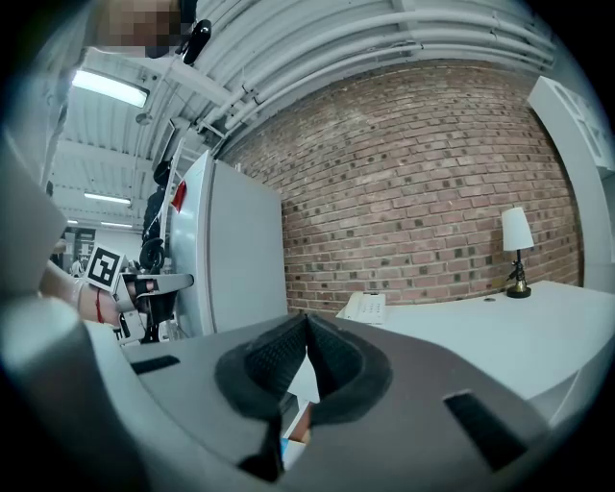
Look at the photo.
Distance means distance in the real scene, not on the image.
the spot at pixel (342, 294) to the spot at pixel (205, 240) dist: 0.72 meters
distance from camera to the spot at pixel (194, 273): 0.44 meters
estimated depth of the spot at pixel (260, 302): 0.70 meters
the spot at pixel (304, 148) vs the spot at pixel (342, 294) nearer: the spot at pixel (342, 294)
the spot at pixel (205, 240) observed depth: 0.48 meters
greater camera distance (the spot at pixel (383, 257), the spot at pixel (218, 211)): the spot at pixel (383, 257)
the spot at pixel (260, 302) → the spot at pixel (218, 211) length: 0.48 meters
